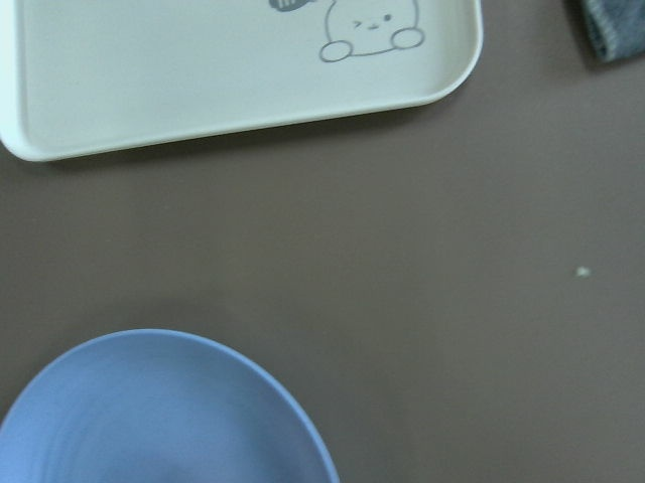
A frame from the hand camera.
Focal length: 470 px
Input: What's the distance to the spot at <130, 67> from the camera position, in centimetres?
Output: It's roughly 30.2 centimetres from the lens.
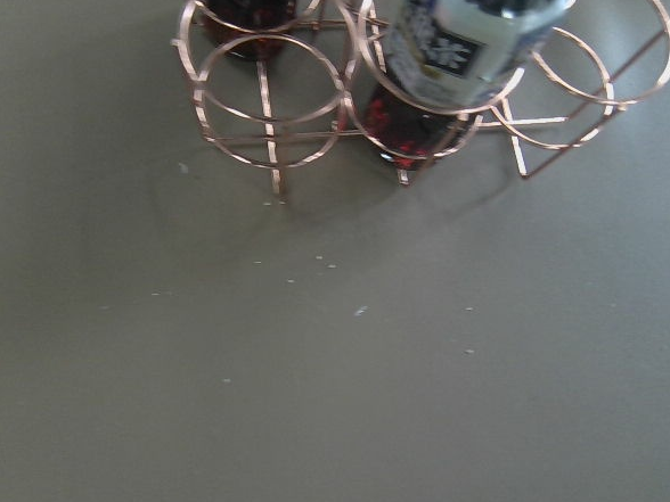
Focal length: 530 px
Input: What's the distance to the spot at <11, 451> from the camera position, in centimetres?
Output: It's roughly 30.9 centimetres from the lens.
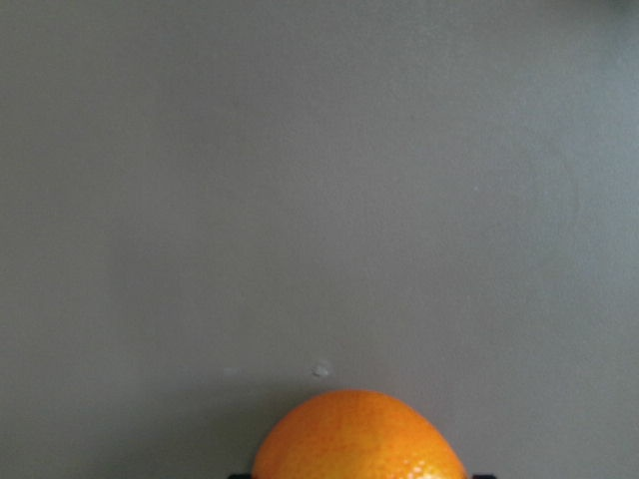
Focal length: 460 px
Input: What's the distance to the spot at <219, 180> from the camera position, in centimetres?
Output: It's roughly 17.5 centimetres from the lens.
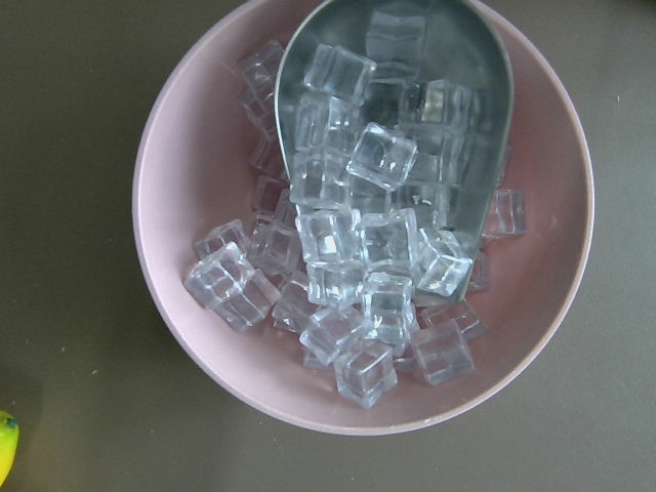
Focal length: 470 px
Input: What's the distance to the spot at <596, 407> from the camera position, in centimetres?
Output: It's roughly 31.5 centimetres from the lens.
